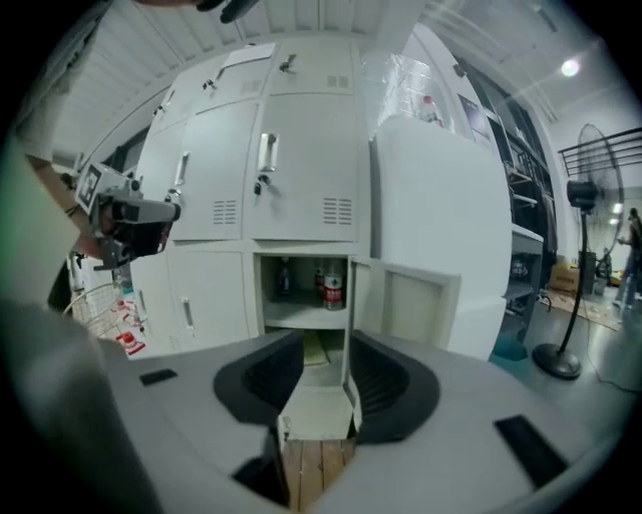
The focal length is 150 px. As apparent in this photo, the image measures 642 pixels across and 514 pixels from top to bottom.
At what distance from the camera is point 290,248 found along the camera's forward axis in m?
0.356

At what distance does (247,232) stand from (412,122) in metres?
0.520

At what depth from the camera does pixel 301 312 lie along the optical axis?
47.7cm

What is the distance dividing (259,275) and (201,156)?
0.399 m

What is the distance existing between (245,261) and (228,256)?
5.1 cm

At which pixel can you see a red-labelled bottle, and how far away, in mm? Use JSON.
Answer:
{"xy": [333, 286], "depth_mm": 502}

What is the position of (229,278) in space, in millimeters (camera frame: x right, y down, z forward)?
(-255, 72, 355)

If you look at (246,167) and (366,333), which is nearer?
(366,333)

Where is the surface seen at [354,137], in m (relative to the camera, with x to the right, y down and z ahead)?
(0.076, -0.306, 0.346)

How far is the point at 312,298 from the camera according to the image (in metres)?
0.601

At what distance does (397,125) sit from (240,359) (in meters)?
0.514

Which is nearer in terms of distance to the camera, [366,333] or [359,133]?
[366,333]

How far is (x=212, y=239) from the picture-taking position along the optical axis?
341mm

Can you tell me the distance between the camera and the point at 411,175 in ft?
1.062

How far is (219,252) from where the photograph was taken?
34.7 cm

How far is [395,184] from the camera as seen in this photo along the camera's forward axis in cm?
35.4

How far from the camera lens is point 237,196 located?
1.116 feet

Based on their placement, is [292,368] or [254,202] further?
[254,202]
